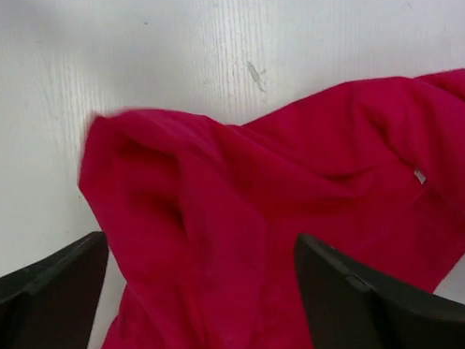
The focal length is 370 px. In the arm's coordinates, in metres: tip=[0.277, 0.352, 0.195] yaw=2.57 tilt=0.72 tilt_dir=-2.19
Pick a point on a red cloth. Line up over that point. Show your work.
Red cloth: pixel (202, 203)
Where the gripper would land: (195, 183)
Gap right in the image ≈ 0.005 m
Gap up in the image ≈ -0.016 m
Image right, in the arm's axes = (cos(yaw), sin(yaw)) = (cos(2.57), sin(2.57)) = (-0.841, 0.541)
Image up, in the arm's axes = (-sin(yaw), cos(yaw)) = (-0.541, -0.841)
Move = gap right * image right + gap up * image up = 0.005 * (-0.841, 0.541) + (-0.016) * (-0.541, -0.841) = (0.004, 0.016) m
Target = tip + move = (0.277, 0.352) + (0.004, 0.016) = (0.281, 0.368) m
Distance to move = sqrt(0.004^2 + 0.016^2) = 0.016 m
Lined up already (within 0.02 m)? 0.016 < 0.02, so yes
